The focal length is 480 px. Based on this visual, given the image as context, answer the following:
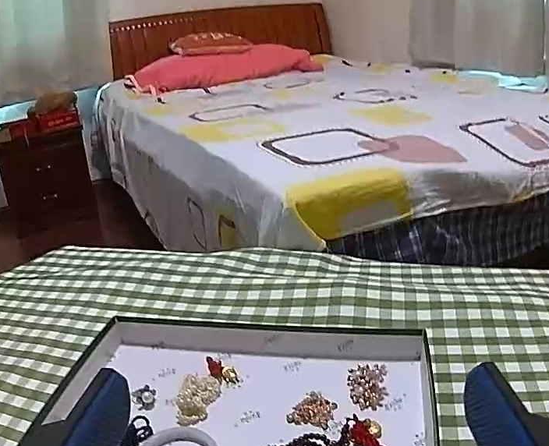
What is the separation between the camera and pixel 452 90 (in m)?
1.63

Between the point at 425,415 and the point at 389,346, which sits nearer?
the point at 425,415

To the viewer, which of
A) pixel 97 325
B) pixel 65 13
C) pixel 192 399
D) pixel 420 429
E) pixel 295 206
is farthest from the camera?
pixel 65 13

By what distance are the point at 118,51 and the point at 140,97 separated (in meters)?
0.60

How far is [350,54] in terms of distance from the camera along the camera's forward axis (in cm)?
283.5

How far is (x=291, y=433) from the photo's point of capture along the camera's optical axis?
0.38 m

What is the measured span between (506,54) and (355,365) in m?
1.75

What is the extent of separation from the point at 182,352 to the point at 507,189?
0.74 metres

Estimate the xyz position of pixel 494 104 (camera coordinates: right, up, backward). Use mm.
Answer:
(696, 387, -1376)

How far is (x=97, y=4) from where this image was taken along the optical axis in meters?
2.20

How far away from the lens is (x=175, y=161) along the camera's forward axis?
116.4 centimetres

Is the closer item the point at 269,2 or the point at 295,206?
the point at 295,206

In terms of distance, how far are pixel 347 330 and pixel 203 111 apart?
117.9cm

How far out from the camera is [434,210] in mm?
805

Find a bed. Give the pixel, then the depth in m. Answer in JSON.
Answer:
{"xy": [373, 150], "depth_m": 0.894}

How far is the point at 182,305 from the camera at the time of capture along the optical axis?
1.898 feet

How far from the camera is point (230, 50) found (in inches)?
91.81

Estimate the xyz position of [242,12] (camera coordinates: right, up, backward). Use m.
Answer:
(-0.204, 1.281, -2.700)
